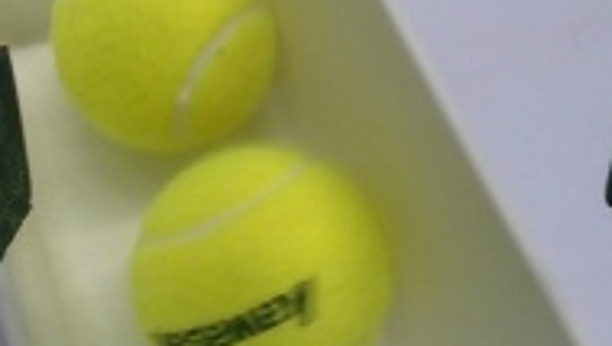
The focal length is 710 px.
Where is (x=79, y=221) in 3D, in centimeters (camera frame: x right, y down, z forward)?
(-7.2, 1.5, 22.1)

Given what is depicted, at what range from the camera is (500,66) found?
0.27 m

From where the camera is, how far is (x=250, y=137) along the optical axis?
23.0cm

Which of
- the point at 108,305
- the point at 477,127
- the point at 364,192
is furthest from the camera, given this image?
the point at 477,127

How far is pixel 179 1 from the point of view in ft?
0.61

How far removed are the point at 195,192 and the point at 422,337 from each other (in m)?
0.07

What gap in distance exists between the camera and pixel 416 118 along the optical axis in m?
0.15

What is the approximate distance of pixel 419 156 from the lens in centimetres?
15.7

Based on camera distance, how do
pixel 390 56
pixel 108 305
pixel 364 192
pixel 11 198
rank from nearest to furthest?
pixel 11 198, pixel 390 56, pixel 364 192, pixel 108 305

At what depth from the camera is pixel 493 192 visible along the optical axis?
0.14 meters

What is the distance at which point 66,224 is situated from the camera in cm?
22.0

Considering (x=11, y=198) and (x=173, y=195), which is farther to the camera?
(x=173, y=195)

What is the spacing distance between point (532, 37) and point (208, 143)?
138 millimetres

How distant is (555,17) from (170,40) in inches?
6.56

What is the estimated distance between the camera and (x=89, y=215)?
8.75 inches

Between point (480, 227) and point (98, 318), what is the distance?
0.12m

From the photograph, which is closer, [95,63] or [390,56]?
[390,56]

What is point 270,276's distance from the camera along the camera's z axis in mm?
162

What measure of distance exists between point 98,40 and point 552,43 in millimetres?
175

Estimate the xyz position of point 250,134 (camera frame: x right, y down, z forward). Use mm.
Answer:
(-18, -13, 230)

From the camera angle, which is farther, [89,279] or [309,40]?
[89,279]

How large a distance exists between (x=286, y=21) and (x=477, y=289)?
95 millimetres

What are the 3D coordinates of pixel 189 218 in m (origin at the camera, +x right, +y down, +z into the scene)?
(-0.028, 0.011, 0.167)
